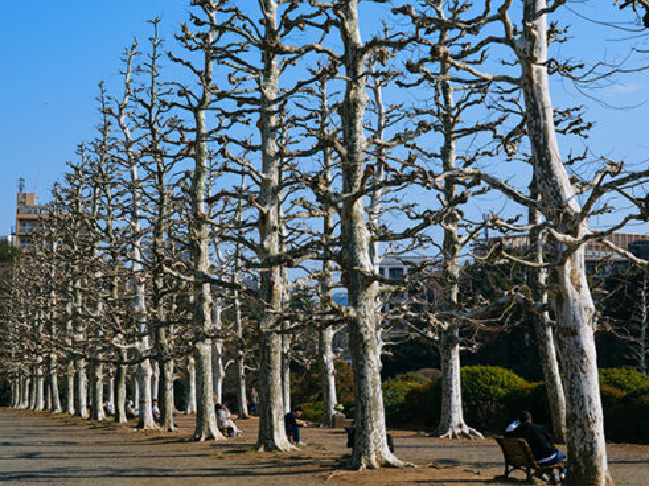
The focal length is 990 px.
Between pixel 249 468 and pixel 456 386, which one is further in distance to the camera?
pixel 456 386

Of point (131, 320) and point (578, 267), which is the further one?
point (131, 320)

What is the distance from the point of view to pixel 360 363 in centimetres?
1990

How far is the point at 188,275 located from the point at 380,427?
300 inches

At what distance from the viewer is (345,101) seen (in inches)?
797

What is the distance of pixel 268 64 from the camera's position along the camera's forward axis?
79.1 ft

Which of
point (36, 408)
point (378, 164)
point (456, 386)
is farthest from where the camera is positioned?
point (36, 408)

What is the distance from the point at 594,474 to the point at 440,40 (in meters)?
8.33

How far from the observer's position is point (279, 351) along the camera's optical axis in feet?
79.0

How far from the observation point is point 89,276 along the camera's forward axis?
136 ft

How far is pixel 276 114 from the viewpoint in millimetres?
25257

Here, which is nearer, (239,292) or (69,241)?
(239,292)

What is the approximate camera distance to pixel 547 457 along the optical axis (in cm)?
1607

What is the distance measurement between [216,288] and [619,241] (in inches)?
597

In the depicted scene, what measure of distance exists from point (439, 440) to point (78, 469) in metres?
10.7

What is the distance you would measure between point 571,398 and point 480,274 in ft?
99.2

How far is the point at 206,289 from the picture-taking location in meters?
29.4

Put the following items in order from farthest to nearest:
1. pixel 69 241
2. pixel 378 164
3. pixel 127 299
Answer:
pixel 69 241 > pixel 127 299 > pixel 378 164

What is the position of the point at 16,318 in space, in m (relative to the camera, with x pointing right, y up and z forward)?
(-19.46, -4.74, 64.00)

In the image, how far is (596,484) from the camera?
13.0m

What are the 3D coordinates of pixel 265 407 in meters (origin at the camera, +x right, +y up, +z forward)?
(-1.45, -4.04, 24.83)

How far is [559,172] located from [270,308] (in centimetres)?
1100

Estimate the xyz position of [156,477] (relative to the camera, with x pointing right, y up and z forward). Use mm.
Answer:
(-3285, -4589, 19974)
